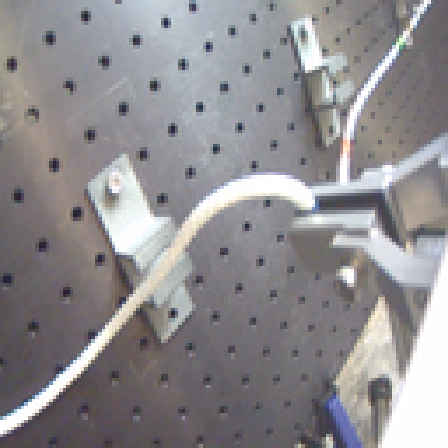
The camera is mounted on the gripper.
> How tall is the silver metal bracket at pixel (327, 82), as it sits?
1.2 in
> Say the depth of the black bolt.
24.2 in
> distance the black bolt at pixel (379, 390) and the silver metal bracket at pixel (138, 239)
22.6 in
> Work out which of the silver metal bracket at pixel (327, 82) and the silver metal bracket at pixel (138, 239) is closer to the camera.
the silver metal bracket at pixel (138, 239)
